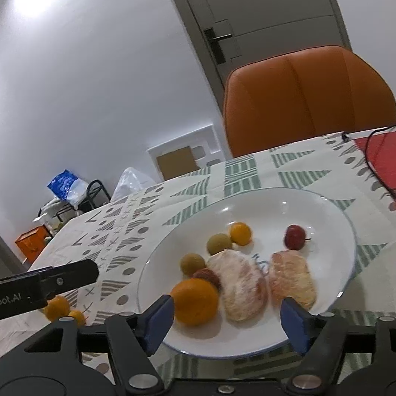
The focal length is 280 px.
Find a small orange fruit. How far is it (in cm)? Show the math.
Location: (239, 232)
Edges: (228, 233), (252, 233)
Span in pixels = 252 − 228 = 24 px
Actual span ≈ 2.5 cm
Distance = focal length × actual span / span in pixels = 280 × 2.5 / 24 = 29.2 cm
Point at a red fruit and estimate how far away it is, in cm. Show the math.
Location: (295, 237)
Edges: (284, 235), (307, 239)
Span in pixels = √((307 − 284)² + (239 − 235)²) = 23 px
Actual span ≈ 2.2 cm
Distance = focal length × actual span / span in pixels = 280 × 2.2 / 23 = 26.8 cm
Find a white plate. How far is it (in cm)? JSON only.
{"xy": [330, 226], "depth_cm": 24.3}
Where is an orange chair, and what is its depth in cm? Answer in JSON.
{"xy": [308, 96], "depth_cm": 67.1}
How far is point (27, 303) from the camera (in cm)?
13.6
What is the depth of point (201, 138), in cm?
166.0
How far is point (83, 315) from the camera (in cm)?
31.6
